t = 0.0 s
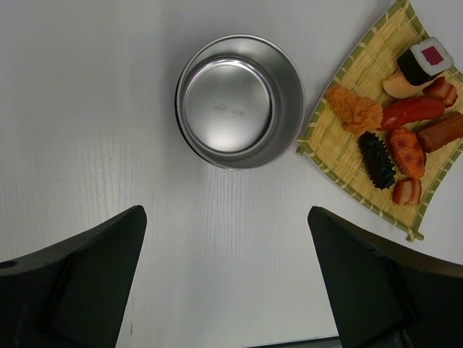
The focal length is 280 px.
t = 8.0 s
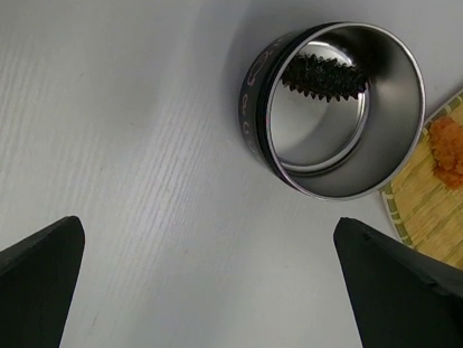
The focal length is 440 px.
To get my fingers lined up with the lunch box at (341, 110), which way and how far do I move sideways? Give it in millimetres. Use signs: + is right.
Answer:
99
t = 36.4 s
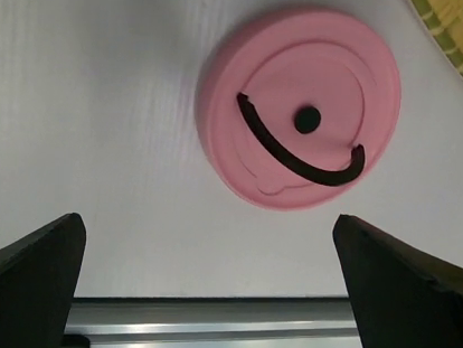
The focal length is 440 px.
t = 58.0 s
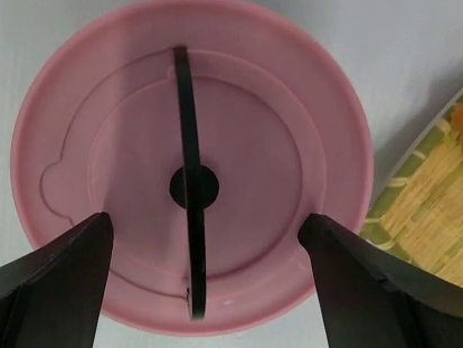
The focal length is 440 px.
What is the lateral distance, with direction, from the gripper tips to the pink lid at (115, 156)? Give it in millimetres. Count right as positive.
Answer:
-34
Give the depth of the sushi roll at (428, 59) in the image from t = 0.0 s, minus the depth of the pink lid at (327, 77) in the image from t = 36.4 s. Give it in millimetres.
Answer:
65
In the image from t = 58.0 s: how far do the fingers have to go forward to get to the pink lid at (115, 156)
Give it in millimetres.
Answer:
21
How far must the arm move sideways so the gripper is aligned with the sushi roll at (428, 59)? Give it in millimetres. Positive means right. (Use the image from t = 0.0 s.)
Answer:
218
